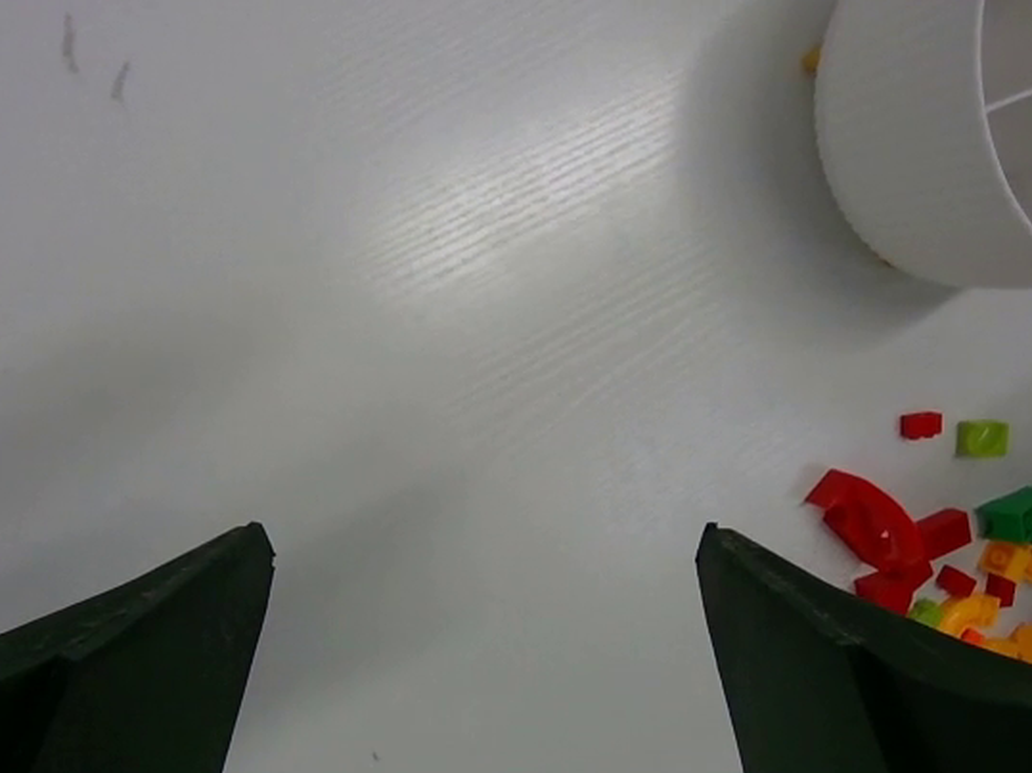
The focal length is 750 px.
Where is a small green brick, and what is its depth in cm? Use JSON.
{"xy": [981, 439], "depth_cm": 34.3}
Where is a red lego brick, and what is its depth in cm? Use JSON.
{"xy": [918, 425], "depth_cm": 33.7}
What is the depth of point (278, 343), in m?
0.264
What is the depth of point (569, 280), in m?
0.287
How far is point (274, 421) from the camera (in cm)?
26.9
